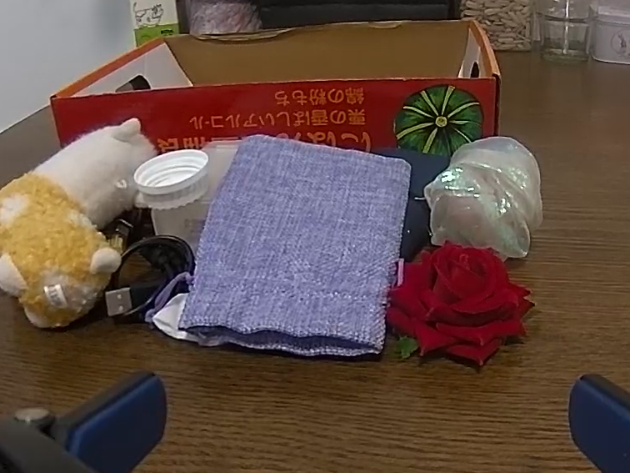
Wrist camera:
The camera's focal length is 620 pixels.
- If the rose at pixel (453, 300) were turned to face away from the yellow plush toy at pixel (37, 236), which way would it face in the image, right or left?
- Right.
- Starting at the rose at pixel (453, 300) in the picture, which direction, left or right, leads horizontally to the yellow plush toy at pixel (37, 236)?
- Left.
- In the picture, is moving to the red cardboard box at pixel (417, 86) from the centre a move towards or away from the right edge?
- Towards.
